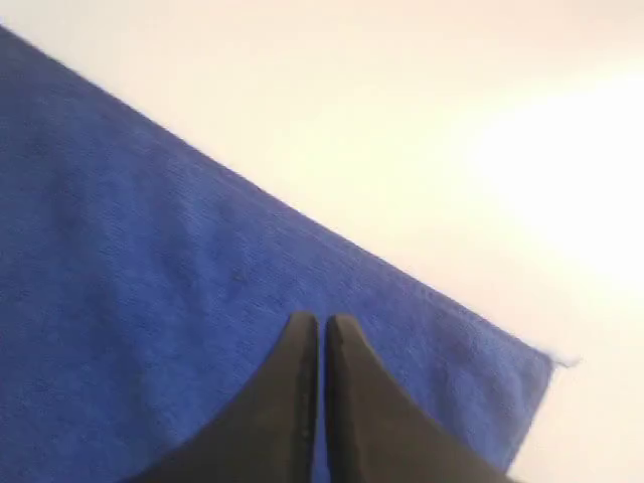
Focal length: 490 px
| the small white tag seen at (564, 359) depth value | 25.5 cm |
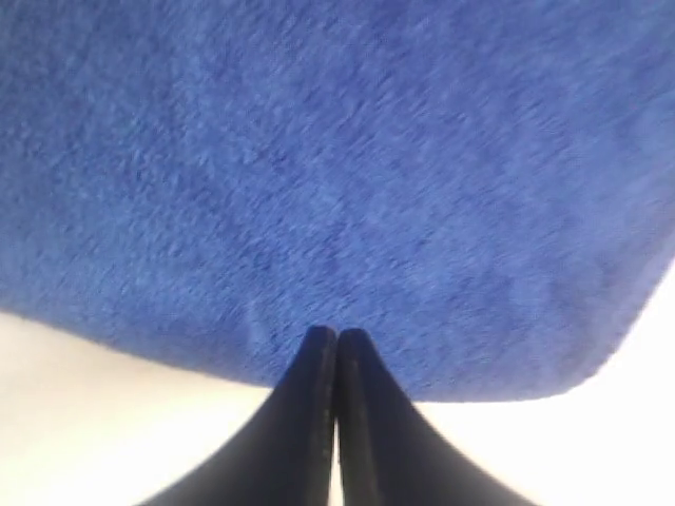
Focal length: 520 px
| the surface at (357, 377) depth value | 9.2 cm |
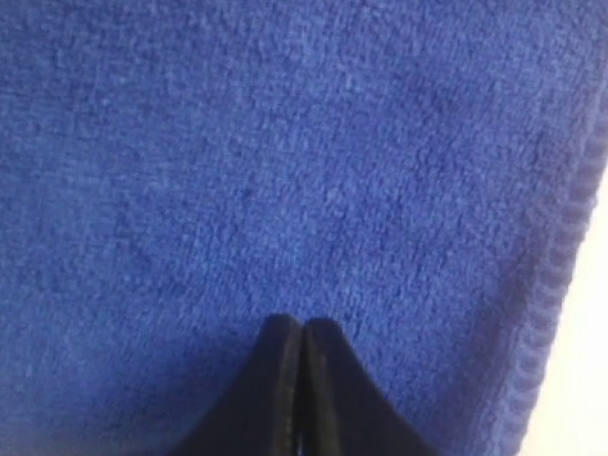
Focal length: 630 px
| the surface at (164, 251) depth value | 12.2 cm |
